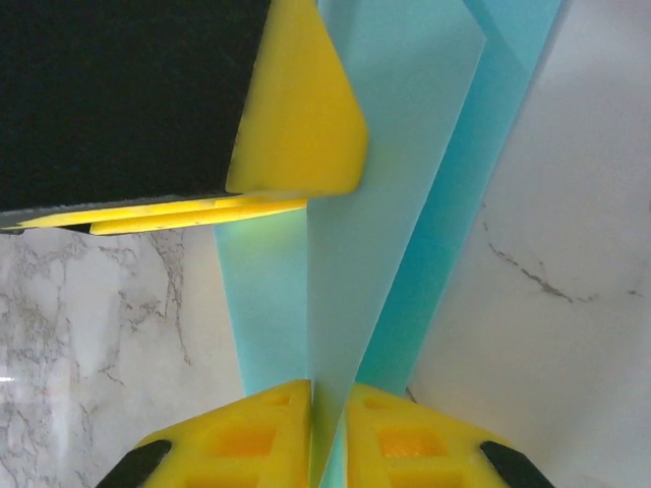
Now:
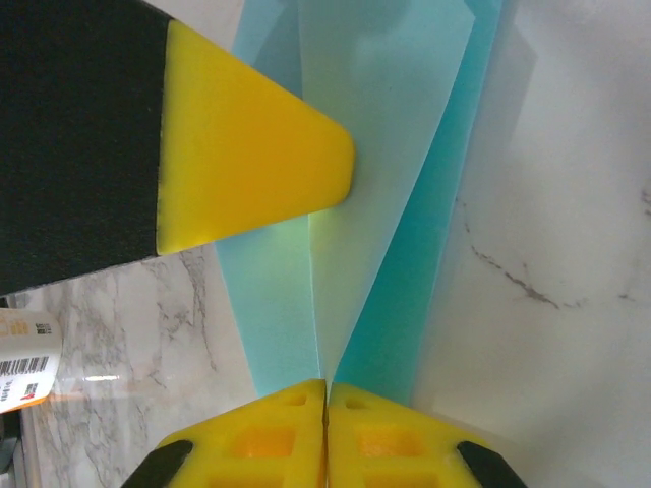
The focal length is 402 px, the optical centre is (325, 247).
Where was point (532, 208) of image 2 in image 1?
[550, 212]
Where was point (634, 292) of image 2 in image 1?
[642, 288]
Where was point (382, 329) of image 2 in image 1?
[395, 320]
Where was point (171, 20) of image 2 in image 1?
moved
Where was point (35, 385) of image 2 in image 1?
out of view
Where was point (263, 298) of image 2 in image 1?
[257, 288]
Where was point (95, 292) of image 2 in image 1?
[32, 278]
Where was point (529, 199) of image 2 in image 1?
[547, 204]
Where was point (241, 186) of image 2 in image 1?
[300, 156]
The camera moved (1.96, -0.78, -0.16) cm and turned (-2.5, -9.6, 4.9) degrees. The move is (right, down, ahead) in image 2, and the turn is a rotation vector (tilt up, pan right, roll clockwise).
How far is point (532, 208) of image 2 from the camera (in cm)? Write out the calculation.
Same point in image 1: (550, 212)
Lens distortion: small
Corrected for the turn = (550, 212) rotated by (2.5, 9.6, -4.9) degrees = (645, 164)
Disparity in x = 645 − 532 = 113 px
Pixels from centre = 645 − 325 = 320 px
Depth = (focal length × move right − pixels from centre × move ahead) ÷ disparity = (402 × 1.96 − 320 × (-0.16)) ÷ 113 = (787.92 − (-51.2)) ÷ 113 = 839.12 ÷ 113 = 7.4 cm
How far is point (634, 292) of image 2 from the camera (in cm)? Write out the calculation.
Same point in image 1: (642, 288)
Lens distortion: small
Corrected for the turn = (642, 288) rotated by (2.5, 9.6, -4.9) degrees = (770, 241)
Disparity in x = 770 − 634 = 136 px
Pixels from centre = 770 − 325 = 445 px
Depth = (focal length × move right − pixels from centre × move ahead) ÷ disparity = (402 × 1.96 − 445 × (-0.16)) ÷ 136 = (787.92 − (-71.2)) ÷ 136 = 859.12 ÷ 136 = 6.3 cm
